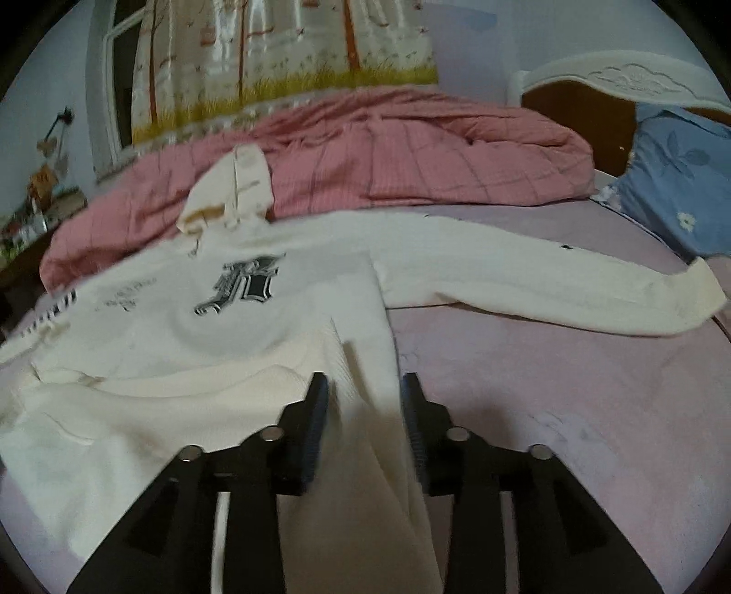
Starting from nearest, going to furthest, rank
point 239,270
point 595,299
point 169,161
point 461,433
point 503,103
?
1. point 461,433
2. point 595,299
3. point 239,270
4. point 169,161
5. point 503,103

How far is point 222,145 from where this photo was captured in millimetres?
621

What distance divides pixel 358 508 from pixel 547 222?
489 mm

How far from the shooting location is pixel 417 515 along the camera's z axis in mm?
99

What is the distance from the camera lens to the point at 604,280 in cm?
22.2

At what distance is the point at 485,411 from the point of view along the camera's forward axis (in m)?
0.152

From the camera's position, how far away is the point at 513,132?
51.8 centimetres

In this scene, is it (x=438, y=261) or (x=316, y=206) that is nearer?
(x=438, y=261)

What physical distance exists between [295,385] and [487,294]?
17.4cm

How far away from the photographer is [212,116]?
2.850ft

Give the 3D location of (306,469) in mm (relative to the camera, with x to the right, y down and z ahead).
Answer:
(-17, 47, 70)

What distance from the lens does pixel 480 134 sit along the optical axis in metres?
0.560

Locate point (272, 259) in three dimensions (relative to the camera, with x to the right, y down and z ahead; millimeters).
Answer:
(-123, -65, 359)

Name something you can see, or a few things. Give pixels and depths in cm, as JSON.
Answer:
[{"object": "lilac bed", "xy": [571, 389], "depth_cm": 14.9}, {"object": "cream hoodie", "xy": [256, 329], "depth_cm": 24.2}]

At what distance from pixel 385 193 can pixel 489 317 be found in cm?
34.1

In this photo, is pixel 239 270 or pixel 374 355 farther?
pixel 239 270

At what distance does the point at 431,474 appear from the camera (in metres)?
0.067

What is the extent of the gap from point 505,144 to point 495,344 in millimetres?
560
